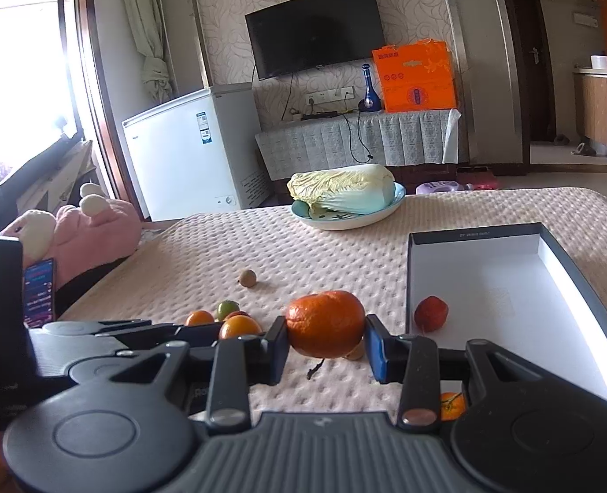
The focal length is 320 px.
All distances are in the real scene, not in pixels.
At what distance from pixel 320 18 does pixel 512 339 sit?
2.199 meters

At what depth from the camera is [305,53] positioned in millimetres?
1928

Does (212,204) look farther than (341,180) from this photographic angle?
Yes

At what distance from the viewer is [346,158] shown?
1853 millimetres

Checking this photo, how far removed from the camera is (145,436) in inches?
1.84

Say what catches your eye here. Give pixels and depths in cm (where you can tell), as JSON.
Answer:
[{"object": "grey box", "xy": [583, 289], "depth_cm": 21.1}, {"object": "small red fruit", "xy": [430, 311], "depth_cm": 26.8}, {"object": "pink plush toy", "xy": [72, 232], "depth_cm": 53.0}, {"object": "phone", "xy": [39, 296]}]

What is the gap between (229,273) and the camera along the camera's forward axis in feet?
1.575

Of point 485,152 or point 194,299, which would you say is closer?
point 194,299

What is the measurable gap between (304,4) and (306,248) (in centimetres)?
203.7

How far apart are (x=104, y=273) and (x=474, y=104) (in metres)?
2.135

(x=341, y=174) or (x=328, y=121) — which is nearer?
(x=341, y=174)

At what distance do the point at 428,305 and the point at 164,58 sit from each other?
2.864 meters

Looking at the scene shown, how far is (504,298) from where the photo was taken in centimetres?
28.3

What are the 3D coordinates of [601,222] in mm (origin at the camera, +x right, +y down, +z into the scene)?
(453, -35, 343)

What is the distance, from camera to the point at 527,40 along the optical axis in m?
2.194

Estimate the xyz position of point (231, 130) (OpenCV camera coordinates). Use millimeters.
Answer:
(-453, -711, 1894)

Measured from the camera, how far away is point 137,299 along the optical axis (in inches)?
18.07

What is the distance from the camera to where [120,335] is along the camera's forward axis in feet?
0.580
